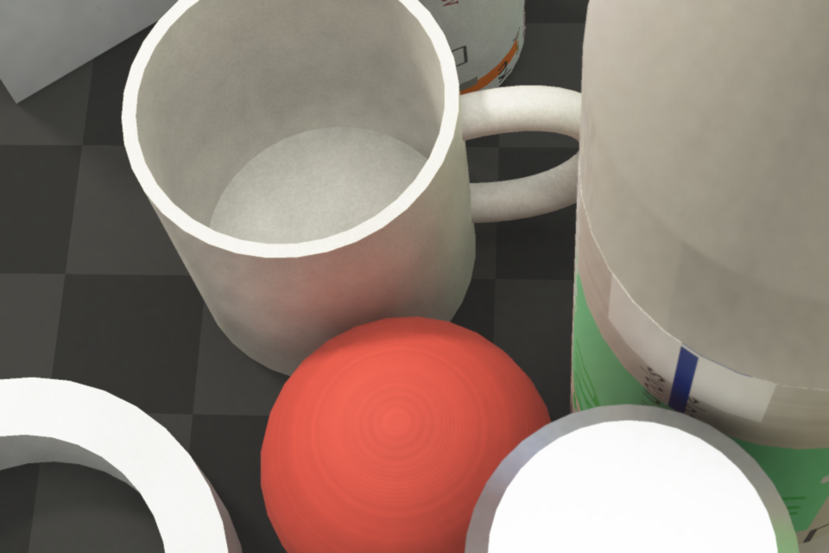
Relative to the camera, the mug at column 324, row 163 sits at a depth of 43 cm.
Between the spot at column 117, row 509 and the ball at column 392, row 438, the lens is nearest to the ball at column 392, row 438.
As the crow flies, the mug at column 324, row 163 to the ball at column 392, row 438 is 12 cm.
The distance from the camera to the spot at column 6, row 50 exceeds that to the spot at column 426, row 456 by 9 cm.
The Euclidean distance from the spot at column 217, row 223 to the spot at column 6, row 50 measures 7 cm.
